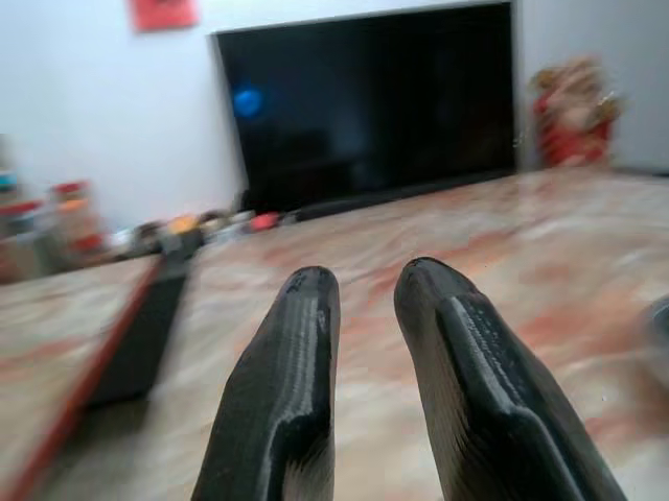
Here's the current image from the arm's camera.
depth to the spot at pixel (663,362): 251 mm
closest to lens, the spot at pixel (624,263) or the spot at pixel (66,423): The spot at pixel (66,423)
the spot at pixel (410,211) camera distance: 873 mm
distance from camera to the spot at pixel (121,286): 766 mm
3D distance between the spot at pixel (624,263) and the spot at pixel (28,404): 648 mm
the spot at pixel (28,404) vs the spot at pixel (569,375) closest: The spot at pixel (569,375)
